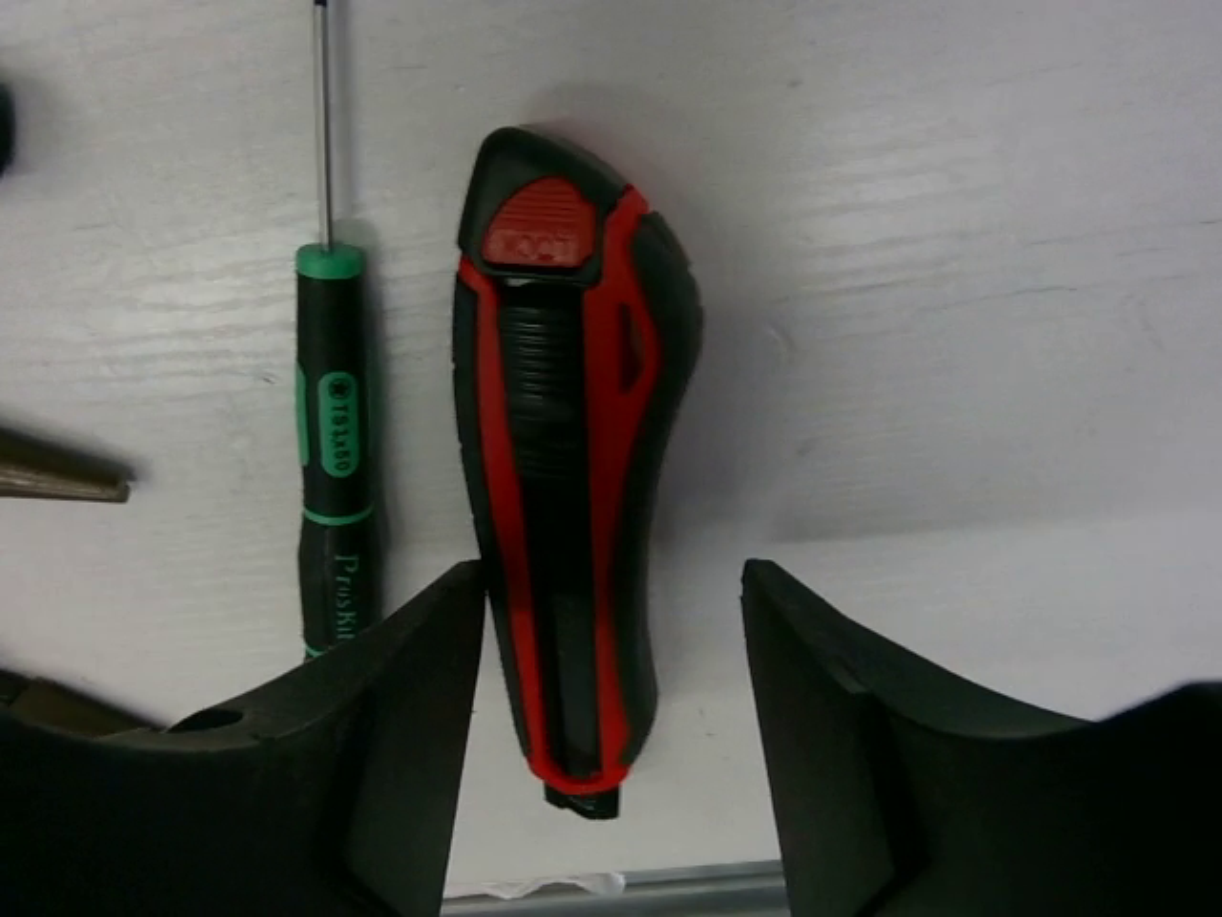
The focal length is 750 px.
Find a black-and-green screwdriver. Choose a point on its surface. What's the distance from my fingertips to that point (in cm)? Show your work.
Where the fingertips would meet: pixel (610, 582), depth ≈ 14.9 cm
Black-and-green screwdriver: pixel (337, 554), depth ≈ 14.5 cm
Ahead = object depth − fingertip depth = 14.5 − 14.9 = -0.4 cm
Right of the fingertips ≈ -5.3 cm
Down from the fingertips ≈ -0.6 cm
Straight-line distance = √(ahead² + right² + down²) = √((-0.4)² + (-5.3)² + (-0.6)²) = 5.3 cm
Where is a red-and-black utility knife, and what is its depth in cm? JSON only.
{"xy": [575, 291], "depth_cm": 11.0}
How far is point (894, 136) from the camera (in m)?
0.12
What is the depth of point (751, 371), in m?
0.14
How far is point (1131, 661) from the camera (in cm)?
17.8
